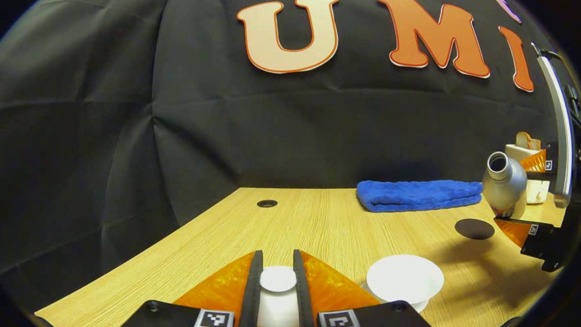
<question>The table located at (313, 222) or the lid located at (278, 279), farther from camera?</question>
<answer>table</answer>
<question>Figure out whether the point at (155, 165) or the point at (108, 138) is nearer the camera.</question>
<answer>point at (108, 138)</answer>
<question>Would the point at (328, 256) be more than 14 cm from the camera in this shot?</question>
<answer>yep</answer>
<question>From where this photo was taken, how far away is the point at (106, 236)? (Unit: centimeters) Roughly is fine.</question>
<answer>36</answer>
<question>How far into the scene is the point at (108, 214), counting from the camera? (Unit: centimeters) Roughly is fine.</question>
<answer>38</answer>
